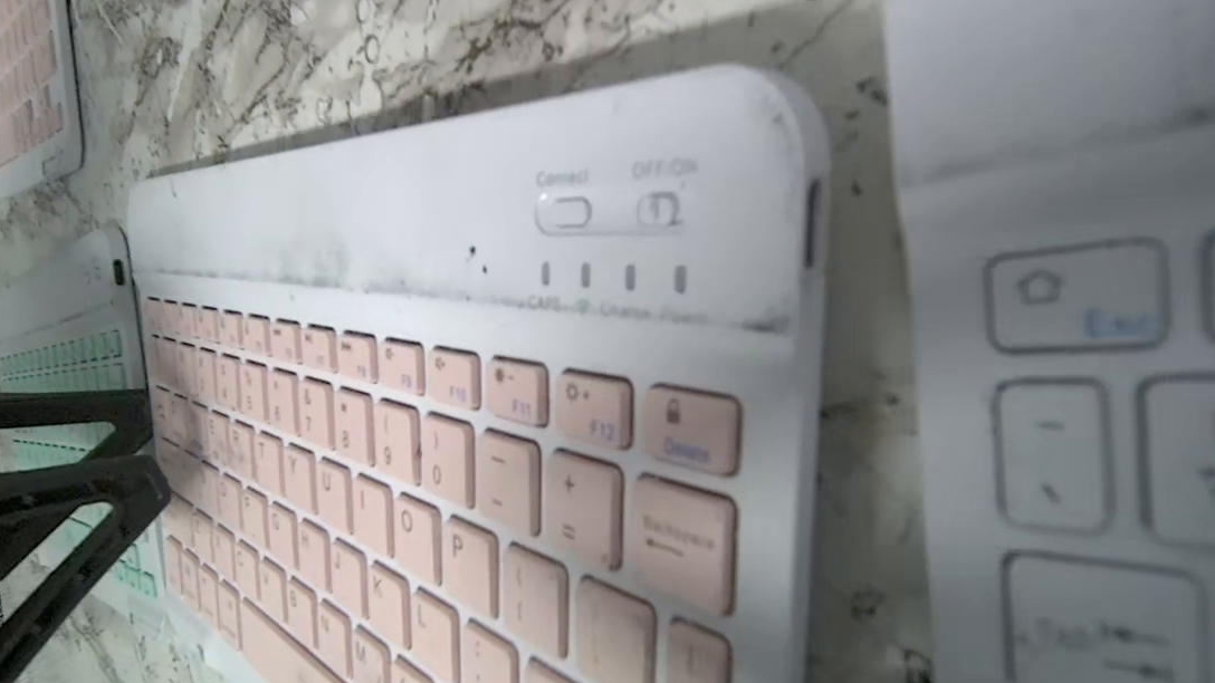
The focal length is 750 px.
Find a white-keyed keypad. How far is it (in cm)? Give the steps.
Location: (1052, 427)
Edge pixels: (1048, 381), (1057, 528)
Span in the image = sqrt((1057 - 1048)^2 + (528 - 381)^2) = 147 px
True span: about 1.4 cm
Distance = focal length * true span / span in the image = 750 * 1.4 / 147 = 7.1 cm
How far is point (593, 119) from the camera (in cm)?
10.5
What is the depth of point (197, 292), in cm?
21.9
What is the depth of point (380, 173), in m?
0.145
